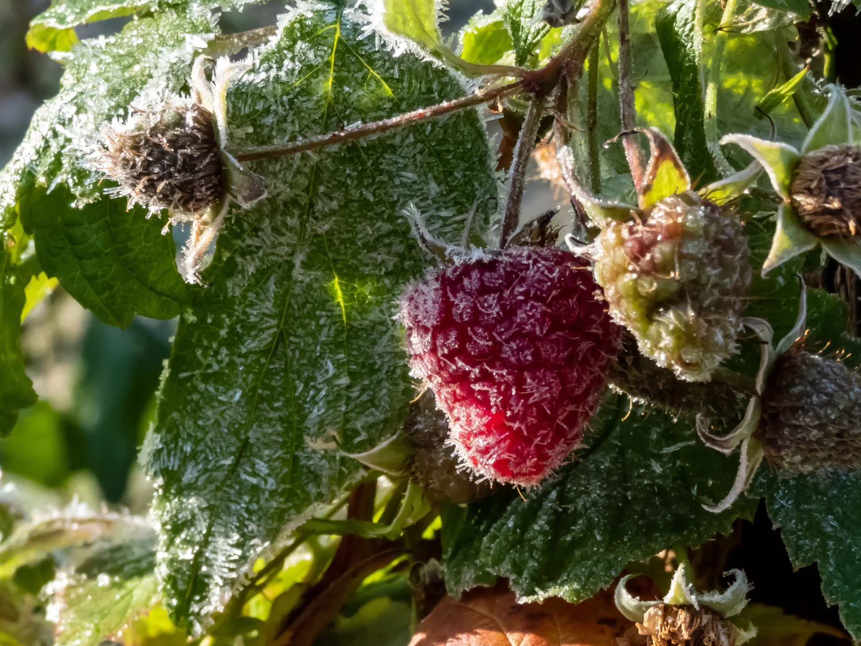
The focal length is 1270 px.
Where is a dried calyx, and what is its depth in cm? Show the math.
Pixel: (181, 159)
Opposite edges: (194, 282), (197, 57)
Span in pixels = sqrt((197 - 194)**2 + (282 - 57)**2) = 225 px
True span ~ 2.0 cm
Depth = focal length * true span / span in pixels = 1270 * 2.0 / 225 = 11.3 cm
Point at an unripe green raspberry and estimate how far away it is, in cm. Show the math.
Pixel: (678, 282)
Opposite edges: (662, 200), (700, 380)
Span in pixels = sqrt((700 - 662)**2 + (380 - 200)**2) = 184 px
True span ~ 1.4 cm
Depth = focal length * true span / span in pixels = 1270 * 1.4 / 184 = 9.7 cm
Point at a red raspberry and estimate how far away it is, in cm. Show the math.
Pixel: (512, 357)
Opposite edges: (499, 255), (528, 484)
Span in pixels = sqrt((528 - 499)**2 + (484 - 255)**2) = 231 px
True span ~ 2.0 cm
Depth = focal length * true span / span in pixels = 1270 * 2.0 / 231 = 11.0 cm
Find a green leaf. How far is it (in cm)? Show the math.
Pixel: (302, 301)
Opposite edges: (193, 619), (388, 52)
Span in pixels = sqrt((388 - 193)**2 + (619 - 52)**2) = 600 px
True span ~ 6.2 cm
Depth = focal length * true span / span in pixels = 1270 * 6.2 / 600 = 13.1 cm
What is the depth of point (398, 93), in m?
0.127
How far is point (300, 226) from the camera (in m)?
0.129
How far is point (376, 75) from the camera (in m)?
0.127
